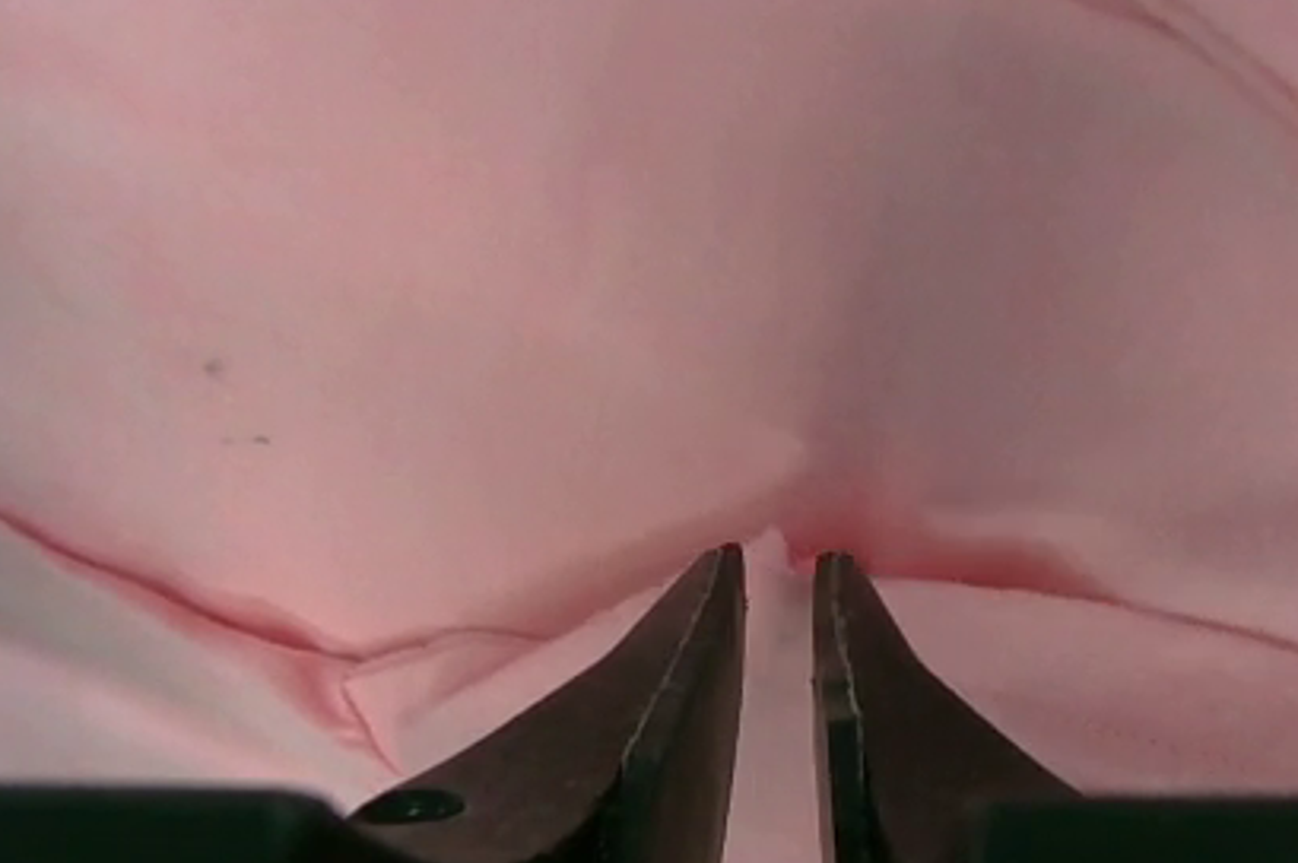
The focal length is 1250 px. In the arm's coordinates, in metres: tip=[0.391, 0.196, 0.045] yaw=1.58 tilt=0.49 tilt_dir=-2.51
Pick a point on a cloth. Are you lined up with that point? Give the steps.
Cloth: pixel (1169, 153)
Spot straight below the gripper: (843, 472)
Offset right in the image ≈ 0.037 m
Offset up in the image ≈ 0.049 m
Image right, in the arm's axes = (cos(yaw), sin(yaw)) = (cos(1.58), sin(1.58)) = (-0.009, 1.000)
Image up, in the arm's axes = (-sin(yaw), cos(yaw)) = (-1.000, -0.009)
Move = offset right × image right + offset up × image up = 0.037 × (-0.009, 1.000) + 0.049 × (-1.000, -0.009) = (-0.049, 0.037) m
Goal = tip + move = (0.391, 0.196) + (-0.049, 0.037) = (0.342, 0.233) m
Distance to move = √((-0.049)² + 0.037²) = 0.061 m
Lined up (within 0.02 m)? 0.061 ≥ 0.02, so no
